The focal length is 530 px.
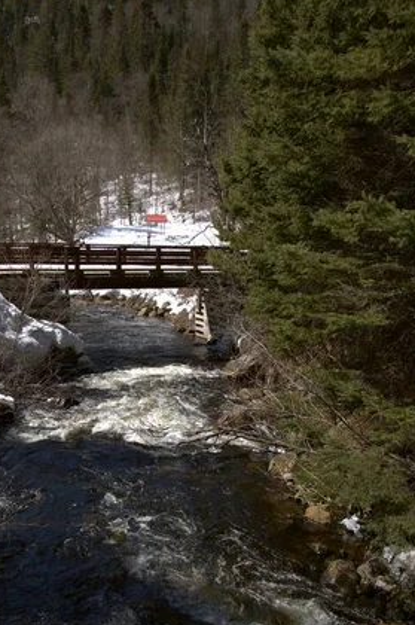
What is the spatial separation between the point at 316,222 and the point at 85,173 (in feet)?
137

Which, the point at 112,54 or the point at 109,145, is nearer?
the point at 109,145

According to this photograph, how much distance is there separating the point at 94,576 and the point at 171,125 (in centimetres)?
5631

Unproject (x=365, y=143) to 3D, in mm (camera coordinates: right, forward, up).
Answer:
(2387, 8517, 2542)

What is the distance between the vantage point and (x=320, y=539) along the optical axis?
789 centimetres

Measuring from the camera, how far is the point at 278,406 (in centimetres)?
1060

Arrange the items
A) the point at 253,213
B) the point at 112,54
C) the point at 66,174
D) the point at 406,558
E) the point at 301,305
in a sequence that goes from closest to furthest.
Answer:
1. the point at 406,558
2. the point at 301,305
3. the point at 253,213
4. the point at 66,174
5. the point at 112,54

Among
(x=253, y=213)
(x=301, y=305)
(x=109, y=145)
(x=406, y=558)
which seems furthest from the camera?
(x=109, y=145)

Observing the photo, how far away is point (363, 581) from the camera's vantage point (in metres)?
6.74

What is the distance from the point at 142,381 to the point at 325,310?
881 cm

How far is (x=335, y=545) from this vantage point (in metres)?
7.72

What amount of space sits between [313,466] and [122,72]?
268 feet

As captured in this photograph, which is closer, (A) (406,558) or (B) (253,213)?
(A) (406,558)

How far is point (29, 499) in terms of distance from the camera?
28.5ft

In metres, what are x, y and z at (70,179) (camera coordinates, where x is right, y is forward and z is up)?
(-10.81, 42.63, 10.39)

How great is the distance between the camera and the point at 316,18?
31.1ft

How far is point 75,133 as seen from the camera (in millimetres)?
53512

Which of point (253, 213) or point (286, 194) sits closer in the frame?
point (286, 194)

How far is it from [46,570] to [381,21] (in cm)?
861

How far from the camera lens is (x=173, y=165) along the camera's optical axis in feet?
197

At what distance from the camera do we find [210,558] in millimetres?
7238

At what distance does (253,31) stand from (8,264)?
458 inches

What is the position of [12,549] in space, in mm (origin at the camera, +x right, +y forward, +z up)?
(-2797, 7242, -3402)
